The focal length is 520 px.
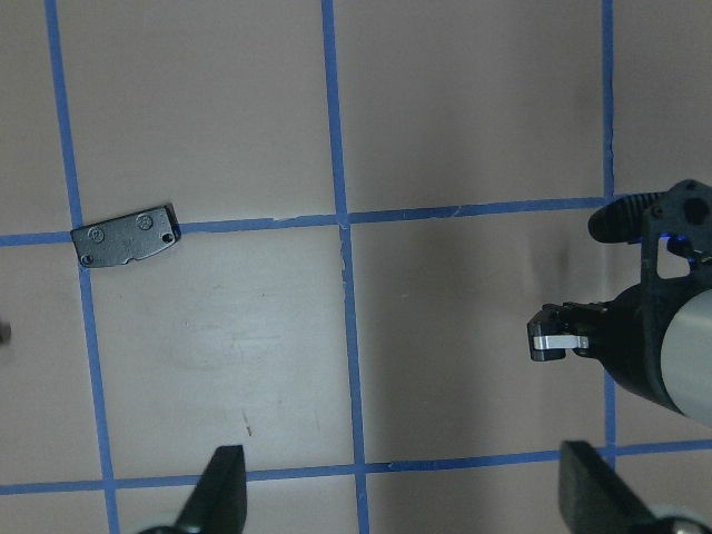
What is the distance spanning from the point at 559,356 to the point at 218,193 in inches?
12.39

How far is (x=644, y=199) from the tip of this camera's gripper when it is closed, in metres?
0.228

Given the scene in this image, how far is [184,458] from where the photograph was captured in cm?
49.5

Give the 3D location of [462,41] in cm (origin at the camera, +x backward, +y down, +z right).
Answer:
(-45.3, -20.0, 9.1)

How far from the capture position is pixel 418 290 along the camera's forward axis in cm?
47.9

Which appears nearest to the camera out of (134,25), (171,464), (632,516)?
(632,516)

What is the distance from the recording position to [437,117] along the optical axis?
0.460m

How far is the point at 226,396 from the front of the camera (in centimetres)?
48.9

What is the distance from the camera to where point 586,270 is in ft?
1.568

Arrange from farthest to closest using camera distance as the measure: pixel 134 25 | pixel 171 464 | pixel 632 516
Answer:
pixel 171 464, pixel 134 25, pixel 632 516

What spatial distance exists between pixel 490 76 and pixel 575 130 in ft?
0.300

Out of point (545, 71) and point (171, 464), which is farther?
point (171, 464)

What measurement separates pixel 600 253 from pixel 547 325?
0.153 metres

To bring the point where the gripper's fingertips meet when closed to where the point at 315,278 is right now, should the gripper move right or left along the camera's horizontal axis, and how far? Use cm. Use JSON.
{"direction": "left", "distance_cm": 5.3}

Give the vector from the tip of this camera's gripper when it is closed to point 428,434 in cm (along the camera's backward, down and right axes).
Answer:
(-33.5, 10.1, 5.5)

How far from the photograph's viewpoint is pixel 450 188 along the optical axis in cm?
46.8

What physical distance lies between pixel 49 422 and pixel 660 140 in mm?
624

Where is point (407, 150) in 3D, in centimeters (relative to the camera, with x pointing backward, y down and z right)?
(-46.3, -10.6, 4.4)

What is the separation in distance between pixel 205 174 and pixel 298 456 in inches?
11.01

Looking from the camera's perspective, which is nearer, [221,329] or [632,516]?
[632,516]

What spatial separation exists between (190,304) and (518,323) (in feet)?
1.004

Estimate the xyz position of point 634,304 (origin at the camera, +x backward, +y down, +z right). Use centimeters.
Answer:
(-30.8, 2.1, 16.4)

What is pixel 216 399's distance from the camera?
48.9 cm

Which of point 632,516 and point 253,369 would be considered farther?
point 253,369

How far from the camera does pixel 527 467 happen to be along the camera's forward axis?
500 millimetres

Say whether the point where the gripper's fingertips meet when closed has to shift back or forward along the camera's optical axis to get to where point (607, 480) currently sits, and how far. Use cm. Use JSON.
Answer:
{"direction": "back", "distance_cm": 4.0}

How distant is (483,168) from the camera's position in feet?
1.529
